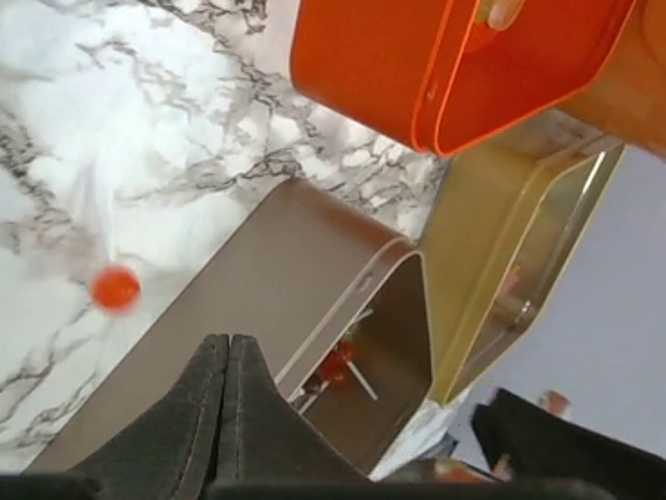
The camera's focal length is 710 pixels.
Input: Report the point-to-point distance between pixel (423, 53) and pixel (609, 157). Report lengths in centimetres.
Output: Roughly 38.0 centimeters.
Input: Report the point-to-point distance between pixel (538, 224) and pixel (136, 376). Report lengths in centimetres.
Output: Roughly 42.6 centimeters.
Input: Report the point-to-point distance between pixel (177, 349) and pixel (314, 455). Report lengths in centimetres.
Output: Roughly 18.2 centimeters.
